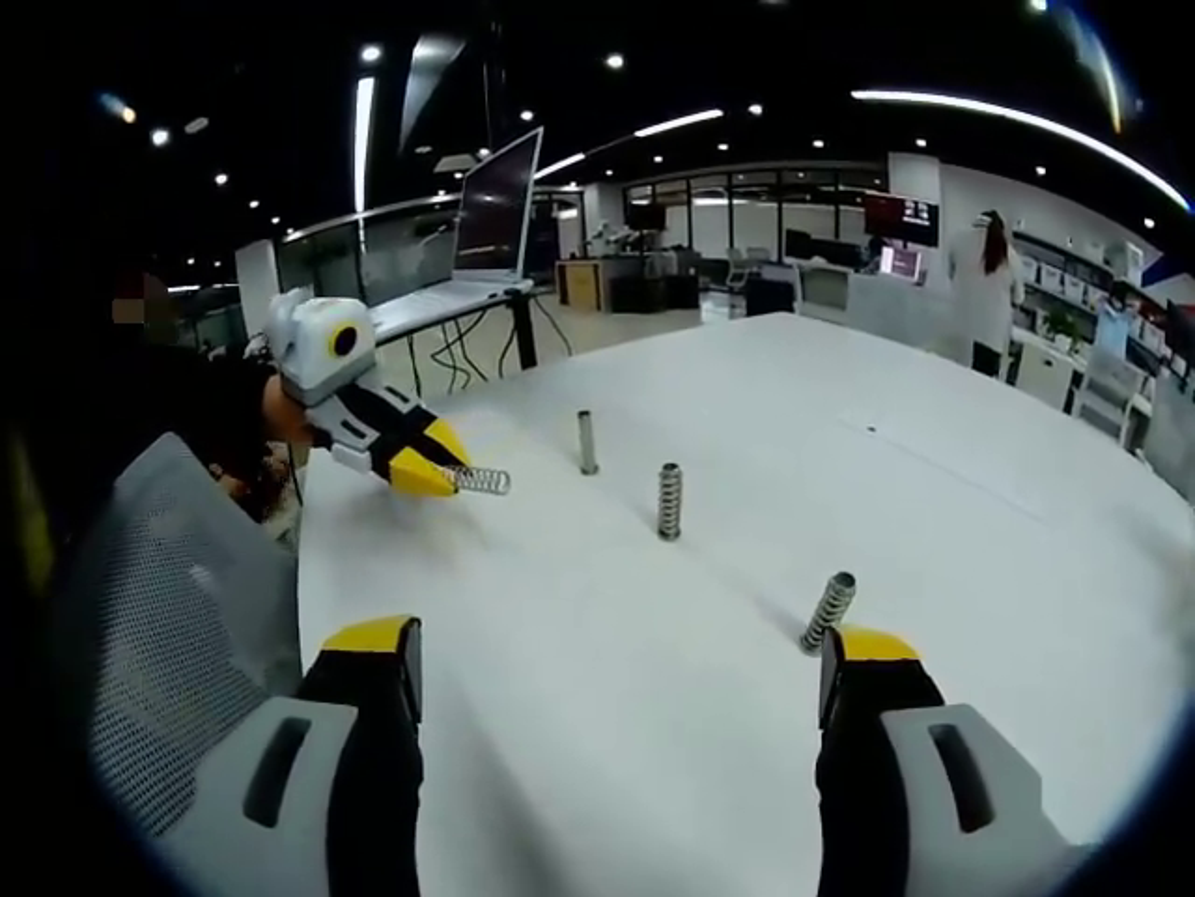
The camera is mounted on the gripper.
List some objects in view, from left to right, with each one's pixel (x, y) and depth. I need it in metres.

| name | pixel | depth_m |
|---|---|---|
| white desk | [404, 316] | 0.470 |
| black computer monitor | [495, 202] | 0.528 |
| black computer monitor | [648, 217] | 4.589 |
| white chair | [738, 266] | 5.303 |
| black computer monitor | [798, 243] | 4.161 |
| black computer monitor | [833, 251] | 3.957 |
| black computer monitor | [885, 215] | 2.098 |

